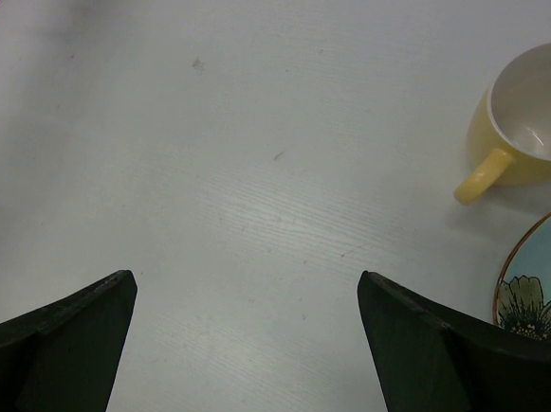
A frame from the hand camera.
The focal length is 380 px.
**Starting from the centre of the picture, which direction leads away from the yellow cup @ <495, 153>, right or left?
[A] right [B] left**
[B] left

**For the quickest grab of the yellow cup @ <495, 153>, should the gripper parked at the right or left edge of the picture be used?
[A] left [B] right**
[B] right

